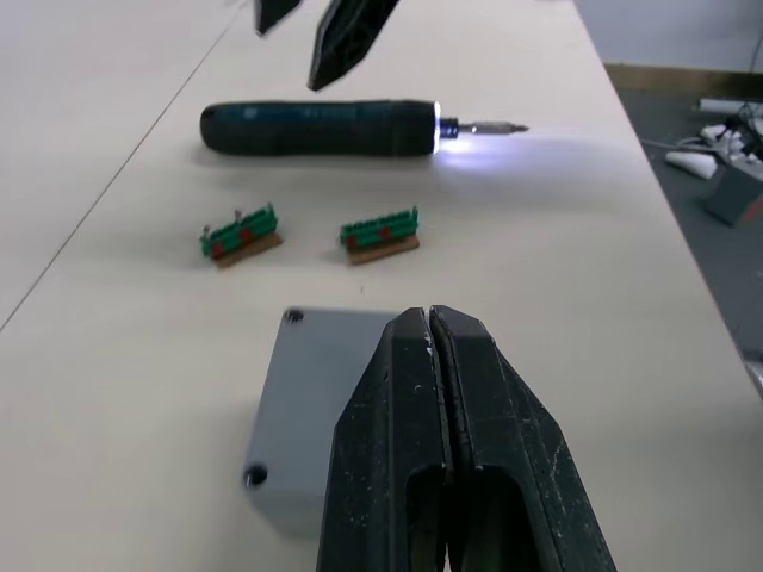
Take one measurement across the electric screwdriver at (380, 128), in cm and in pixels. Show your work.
True size ~ 25.9 cm
Edges: (200, 128), (526, 128)
Size in the image = 526 - 200 = 326 px
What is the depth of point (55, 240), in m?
0.310
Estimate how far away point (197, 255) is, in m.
0.297
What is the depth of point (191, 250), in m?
0.300
